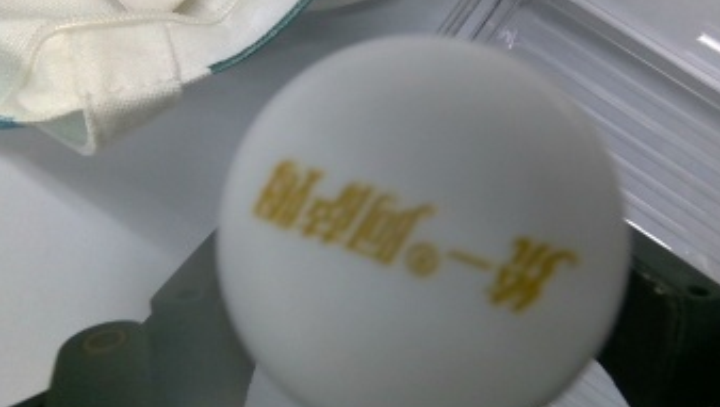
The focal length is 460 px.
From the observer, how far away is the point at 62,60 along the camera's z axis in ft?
0.413

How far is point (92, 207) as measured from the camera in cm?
22.6

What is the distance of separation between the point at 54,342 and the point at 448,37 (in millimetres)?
233

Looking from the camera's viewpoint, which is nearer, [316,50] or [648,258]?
[648,258]

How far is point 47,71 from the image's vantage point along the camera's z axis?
12.6 cm

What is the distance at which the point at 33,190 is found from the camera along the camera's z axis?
0.759ft

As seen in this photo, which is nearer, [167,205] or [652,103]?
[652,103]

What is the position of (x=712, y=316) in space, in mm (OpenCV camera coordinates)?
(53, 17, 67)

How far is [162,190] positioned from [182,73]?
4.18 inches

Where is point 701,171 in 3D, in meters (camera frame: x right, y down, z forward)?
(0.143, -0.013, 0.187)

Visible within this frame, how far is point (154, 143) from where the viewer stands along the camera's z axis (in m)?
0.224

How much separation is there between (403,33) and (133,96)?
0.129 m

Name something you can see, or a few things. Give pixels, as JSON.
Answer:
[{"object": "white ball", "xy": [418, 237]}]

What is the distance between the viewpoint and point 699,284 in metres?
0.070

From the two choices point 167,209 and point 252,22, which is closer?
point 252,22

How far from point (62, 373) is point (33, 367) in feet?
0.679

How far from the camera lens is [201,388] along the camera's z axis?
0.072 metres

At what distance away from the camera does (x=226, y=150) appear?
0.715 feet
